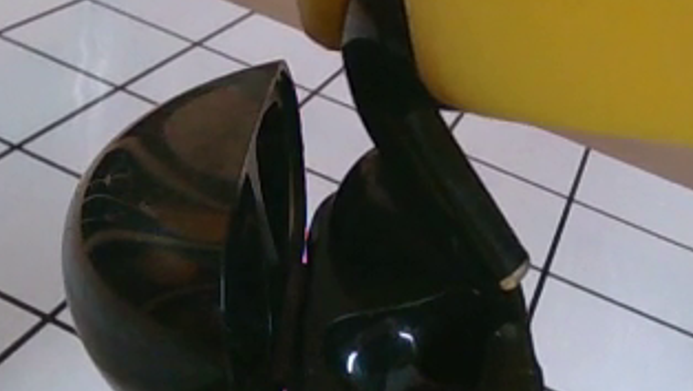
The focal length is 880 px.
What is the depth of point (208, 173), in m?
0.069
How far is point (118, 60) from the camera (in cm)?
60.8
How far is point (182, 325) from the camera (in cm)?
6.2
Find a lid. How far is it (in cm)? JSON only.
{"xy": [184, 230], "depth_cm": 6.4}
